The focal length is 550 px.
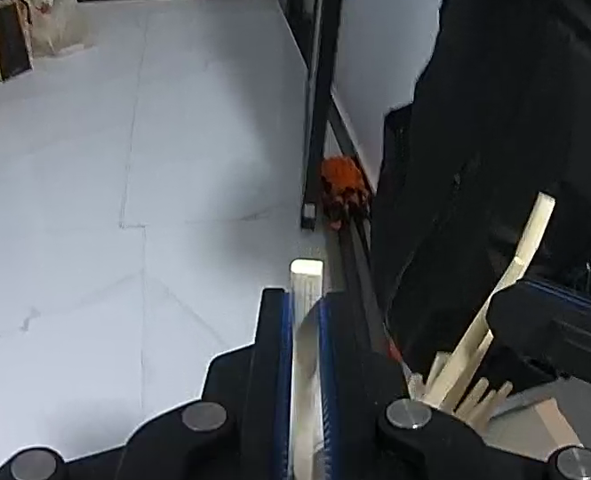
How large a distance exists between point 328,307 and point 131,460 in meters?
0.05

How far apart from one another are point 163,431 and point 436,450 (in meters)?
0.04

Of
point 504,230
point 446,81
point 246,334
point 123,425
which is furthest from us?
point 246,334

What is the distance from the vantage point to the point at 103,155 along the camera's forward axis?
1300 millimetres

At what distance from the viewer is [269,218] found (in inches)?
46.43

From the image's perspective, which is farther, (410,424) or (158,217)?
(158,217)

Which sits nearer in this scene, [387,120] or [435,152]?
[435,152]

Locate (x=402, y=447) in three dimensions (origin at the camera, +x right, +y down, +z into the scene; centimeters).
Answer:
(1.5, 3.0, 7.4)

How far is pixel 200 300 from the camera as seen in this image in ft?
3.30

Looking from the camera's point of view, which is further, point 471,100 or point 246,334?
point 246,334

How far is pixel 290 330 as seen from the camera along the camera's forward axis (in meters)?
0.10

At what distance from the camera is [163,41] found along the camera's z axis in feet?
5.91

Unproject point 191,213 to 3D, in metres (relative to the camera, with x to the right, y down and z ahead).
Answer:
(-0.226, -0.055, 1.176)

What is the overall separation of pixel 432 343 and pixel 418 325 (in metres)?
0.02

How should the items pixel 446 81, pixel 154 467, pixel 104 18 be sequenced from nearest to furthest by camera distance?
pixel 154 467, pixel 446 81, pixel 104 18

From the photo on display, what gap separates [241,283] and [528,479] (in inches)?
38.69

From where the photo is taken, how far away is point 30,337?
902mm

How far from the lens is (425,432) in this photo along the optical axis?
0.249ft

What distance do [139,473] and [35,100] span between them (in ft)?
5.42

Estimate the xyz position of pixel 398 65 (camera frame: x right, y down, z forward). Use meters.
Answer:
(0.196, -0.327, 0.984)

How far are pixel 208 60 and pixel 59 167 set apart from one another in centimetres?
68.8

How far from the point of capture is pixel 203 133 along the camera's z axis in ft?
4.58

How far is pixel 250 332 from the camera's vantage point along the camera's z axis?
96.4 centimetres
